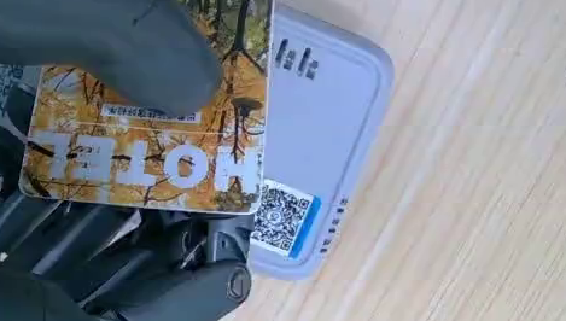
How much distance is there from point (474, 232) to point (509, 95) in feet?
0.194

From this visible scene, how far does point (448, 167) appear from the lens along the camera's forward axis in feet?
0.754

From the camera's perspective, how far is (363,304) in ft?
0.755

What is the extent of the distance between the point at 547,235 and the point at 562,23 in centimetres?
9.0

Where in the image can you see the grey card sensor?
(324, 133)

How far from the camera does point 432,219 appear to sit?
0.232 metres

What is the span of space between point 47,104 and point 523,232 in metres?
0.208

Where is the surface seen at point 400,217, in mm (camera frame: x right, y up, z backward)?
(48, -24, -229)

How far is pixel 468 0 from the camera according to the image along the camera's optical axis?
22.0 centimetres

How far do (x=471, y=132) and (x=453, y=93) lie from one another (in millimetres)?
18

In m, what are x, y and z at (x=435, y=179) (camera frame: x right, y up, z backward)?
(0.062, -0.008, -0.229)

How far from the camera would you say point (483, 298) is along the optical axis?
0.801ft

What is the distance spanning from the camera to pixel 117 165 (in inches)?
4.59

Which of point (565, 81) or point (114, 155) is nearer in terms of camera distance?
point (114, 155)

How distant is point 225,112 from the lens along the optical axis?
0.122 metres

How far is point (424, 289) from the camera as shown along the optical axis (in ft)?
0.776

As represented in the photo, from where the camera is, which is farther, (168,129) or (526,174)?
(526,174)
